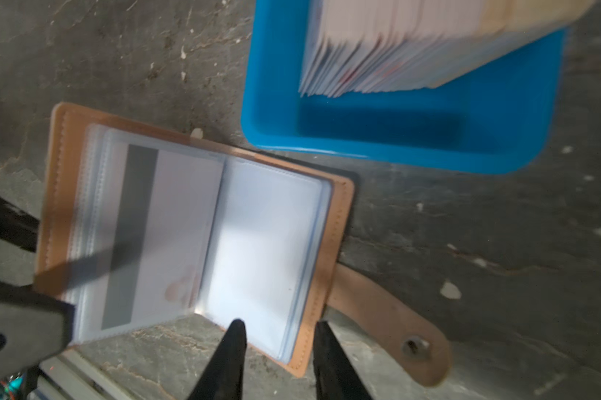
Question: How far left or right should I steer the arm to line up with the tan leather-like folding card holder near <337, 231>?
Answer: 1.1 inches right to line up with the tan leather-like folding card holder near <337, 231>.

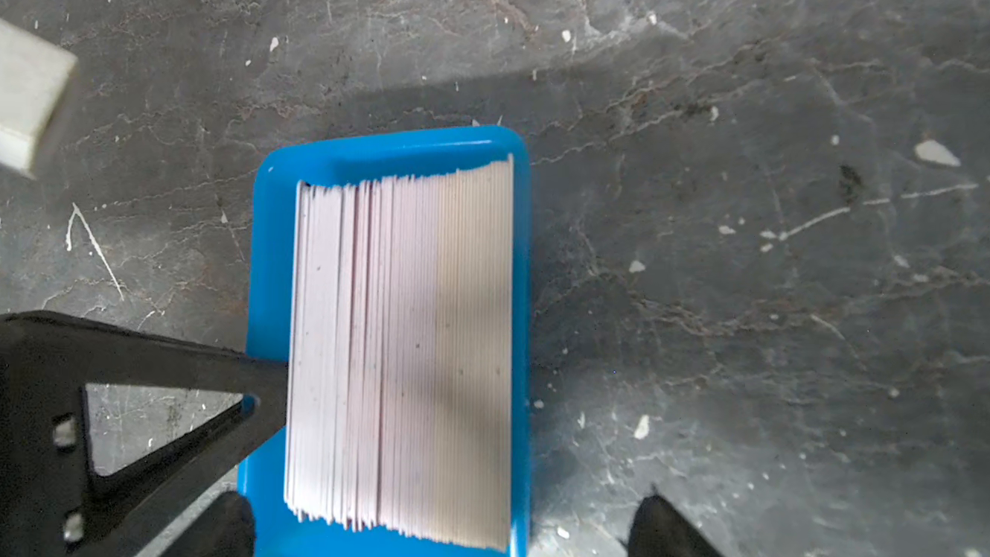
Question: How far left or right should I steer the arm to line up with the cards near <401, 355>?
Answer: 0.5 inches left to line up with the cards near <401, 355>.

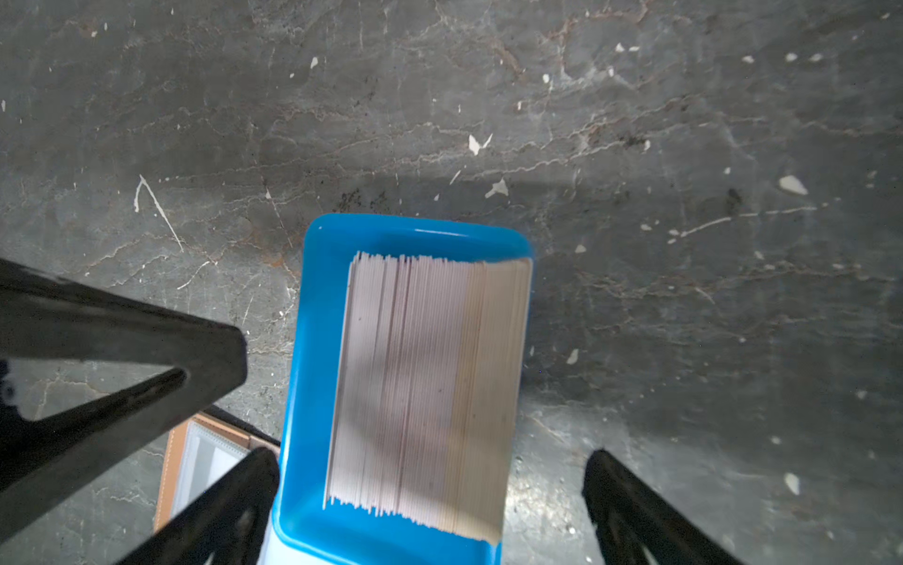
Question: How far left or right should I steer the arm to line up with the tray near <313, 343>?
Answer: 2.1 inches left to line up with the tray near <313, 343>.

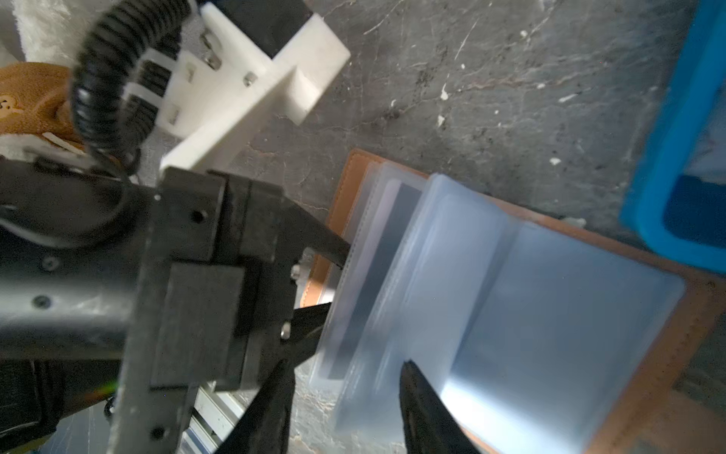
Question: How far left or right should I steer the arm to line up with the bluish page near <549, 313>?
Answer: 3.4 inches right to line up with the bluish page near <549, 313>.

